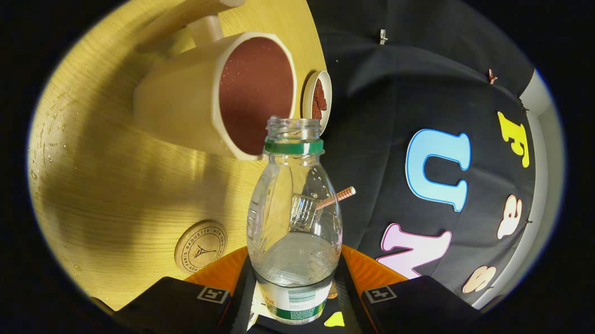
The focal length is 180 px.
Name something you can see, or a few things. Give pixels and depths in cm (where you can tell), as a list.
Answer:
- table [101, 185]
- cup [197, 100]
- bottle [294, 225]: 9.1 cm
- coaster [201, 245]: 23.8 cm

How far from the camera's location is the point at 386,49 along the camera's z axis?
664 mm

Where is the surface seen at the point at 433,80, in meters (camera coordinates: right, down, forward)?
(0.678, -0.501, 0.627)

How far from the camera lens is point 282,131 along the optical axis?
0.296 ft

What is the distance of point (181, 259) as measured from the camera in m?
0.20

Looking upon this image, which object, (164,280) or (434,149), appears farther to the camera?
(434,149)

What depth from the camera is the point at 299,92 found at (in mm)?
448

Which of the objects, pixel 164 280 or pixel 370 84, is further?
pixel 370 84

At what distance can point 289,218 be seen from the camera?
91mm

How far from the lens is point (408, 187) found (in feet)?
1.84

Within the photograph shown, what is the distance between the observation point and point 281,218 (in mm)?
91

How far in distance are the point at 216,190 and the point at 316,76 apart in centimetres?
42.6

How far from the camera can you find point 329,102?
644 millimetres

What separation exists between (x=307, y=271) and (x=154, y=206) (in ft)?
0.63

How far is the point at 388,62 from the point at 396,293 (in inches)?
39.19

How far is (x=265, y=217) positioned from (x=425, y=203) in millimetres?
651

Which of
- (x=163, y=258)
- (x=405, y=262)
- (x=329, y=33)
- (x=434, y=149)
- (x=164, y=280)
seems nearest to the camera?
(x=164, y=280)

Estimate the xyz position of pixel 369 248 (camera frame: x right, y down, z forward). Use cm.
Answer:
(24.7, 31.9, 53.9)
